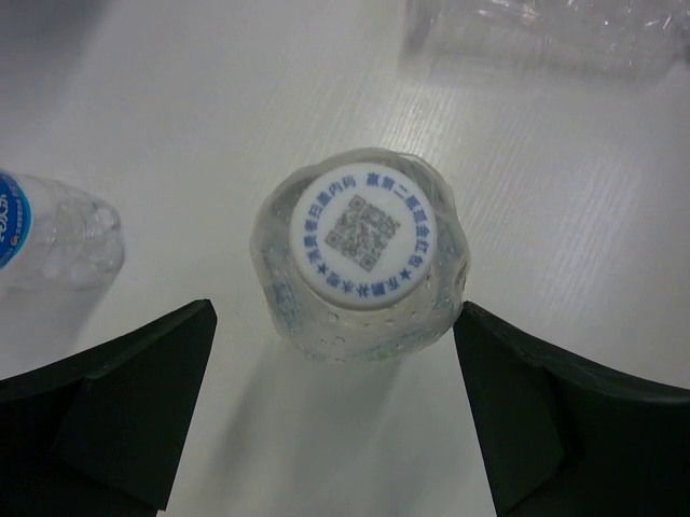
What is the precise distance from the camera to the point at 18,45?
29.9cm

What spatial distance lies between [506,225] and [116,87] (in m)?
0.282

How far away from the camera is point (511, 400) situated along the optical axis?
98 mm

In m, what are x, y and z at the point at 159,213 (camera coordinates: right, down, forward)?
(-0.128, -0.030, 0.283)

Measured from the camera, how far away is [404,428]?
0.865ft

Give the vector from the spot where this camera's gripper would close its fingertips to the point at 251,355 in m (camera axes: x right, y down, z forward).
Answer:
(-0.056, 0.044, 0.122)

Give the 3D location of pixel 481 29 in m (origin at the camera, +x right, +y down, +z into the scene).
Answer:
(0.090, -0.156, 0.284)

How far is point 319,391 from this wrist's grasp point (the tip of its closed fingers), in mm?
136

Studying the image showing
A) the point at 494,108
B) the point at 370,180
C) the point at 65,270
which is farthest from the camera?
the point at 494,108

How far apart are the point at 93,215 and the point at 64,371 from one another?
219mm

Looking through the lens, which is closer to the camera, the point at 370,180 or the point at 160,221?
the point at 370,180

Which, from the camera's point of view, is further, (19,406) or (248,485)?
(248,485)

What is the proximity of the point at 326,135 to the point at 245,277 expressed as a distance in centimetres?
10.9

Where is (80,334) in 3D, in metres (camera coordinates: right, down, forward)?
(-0.179, 0.050, 0.278)

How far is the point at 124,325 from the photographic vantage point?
277 millimetres

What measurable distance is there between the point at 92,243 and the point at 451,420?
0.830 ft

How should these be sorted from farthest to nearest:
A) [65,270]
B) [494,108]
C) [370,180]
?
[494,108], [65,270], [370,180]

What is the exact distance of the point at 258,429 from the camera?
0.267 m

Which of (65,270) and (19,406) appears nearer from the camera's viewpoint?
(19,406)

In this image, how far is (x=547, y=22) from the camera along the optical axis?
0.928ft

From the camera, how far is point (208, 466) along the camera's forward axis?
266 mm

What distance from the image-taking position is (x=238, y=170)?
0.283 meters

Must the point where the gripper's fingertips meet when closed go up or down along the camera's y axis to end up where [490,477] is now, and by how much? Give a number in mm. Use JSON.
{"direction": "down", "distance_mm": 41}

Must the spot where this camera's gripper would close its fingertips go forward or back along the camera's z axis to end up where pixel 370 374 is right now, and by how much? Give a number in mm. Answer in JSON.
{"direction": "forward", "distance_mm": 118}

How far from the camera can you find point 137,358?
0.320 ft

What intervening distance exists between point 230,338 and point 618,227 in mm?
260

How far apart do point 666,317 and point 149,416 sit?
296 millimetres
